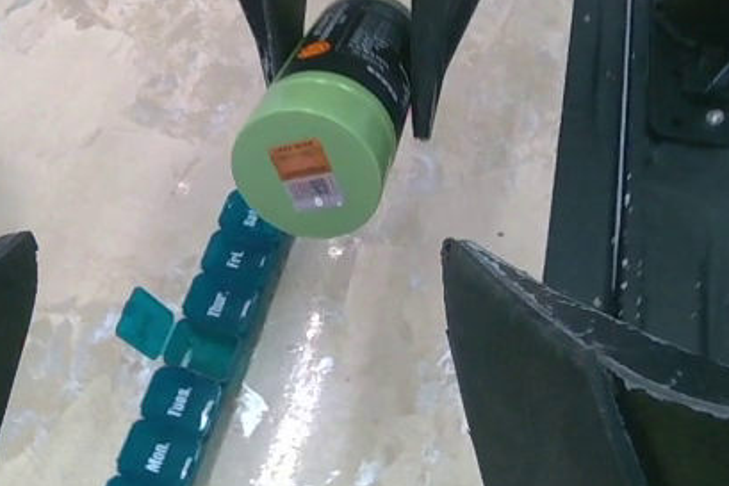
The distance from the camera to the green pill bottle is 209 mm.
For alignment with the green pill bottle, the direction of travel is right.
